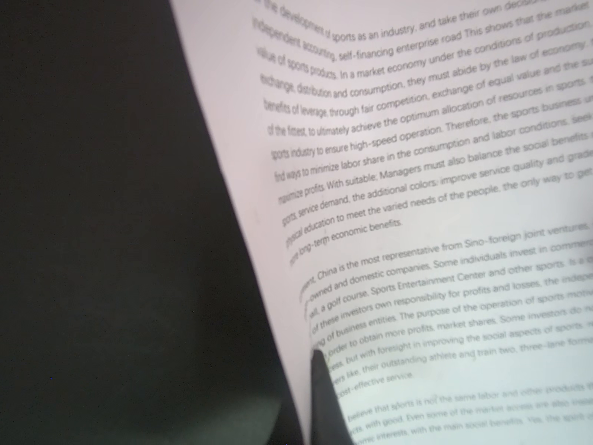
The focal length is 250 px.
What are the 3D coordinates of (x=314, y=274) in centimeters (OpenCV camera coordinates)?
(0.7, 2.0, 10.2)

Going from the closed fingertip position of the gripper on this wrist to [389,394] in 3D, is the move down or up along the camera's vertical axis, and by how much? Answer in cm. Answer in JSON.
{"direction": "down", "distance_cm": 2.0}

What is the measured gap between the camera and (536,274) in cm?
9.3

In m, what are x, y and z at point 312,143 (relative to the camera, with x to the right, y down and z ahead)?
(0.006, -0.028, 0.094)

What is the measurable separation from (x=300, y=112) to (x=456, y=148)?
0.063 metres

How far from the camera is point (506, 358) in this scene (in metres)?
0.100

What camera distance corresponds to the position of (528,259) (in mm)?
93

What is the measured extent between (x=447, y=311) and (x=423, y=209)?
0.137ft

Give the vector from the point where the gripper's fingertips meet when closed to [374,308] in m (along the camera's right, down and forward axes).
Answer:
(0.029, -0.016, 0.010)

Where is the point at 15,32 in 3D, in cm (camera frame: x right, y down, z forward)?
(-8.5, -5.4, 8.0)

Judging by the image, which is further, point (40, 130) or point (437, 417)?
point (437, 417)

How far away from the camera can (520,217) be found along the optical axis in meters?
0.093

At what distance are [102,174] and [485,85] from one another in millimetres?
142

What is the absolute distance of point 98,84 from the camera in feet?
0.279

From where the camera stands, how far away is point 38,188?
8.5 cm

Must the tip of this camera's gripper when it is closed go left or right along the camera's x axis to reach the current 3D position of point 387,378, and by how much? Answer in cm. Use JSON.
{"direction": "right", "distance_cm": 3.5}

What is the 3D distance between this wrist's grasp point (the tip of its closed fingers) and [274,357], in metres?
0.017

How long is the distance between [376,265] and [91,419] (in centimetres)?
11.8

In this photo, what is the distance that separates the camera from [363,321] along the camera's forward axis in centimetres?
10.5

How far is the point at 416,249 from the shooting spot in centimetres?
9.9

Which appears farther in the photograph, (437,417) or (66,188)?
(437,417)

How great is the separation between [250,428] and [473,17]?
0.579 ft

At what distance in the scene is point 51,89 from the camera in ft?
0.272
